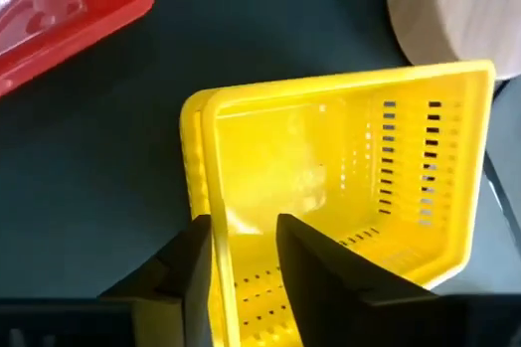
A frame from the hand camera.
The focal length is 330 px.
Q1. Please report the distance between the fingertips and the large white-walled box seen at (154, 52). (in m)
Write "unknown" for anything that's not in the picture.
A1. unknown

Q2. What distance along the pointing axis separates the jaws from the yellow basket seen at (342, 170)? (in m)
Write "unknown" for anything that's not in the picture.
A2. about 0.090 metres

